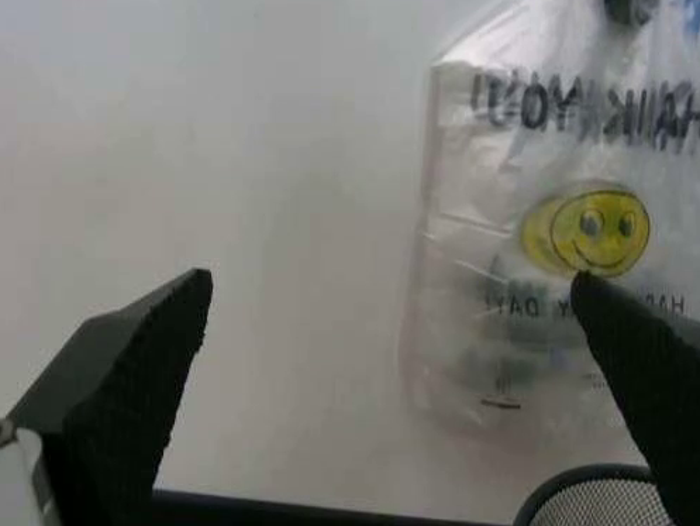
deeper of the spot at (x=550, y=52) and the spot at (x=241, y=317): The spot at (x=241, y=317).
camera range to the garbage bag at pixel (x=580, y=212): 0.433 m.
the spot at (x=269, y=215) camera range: 0.485 m.
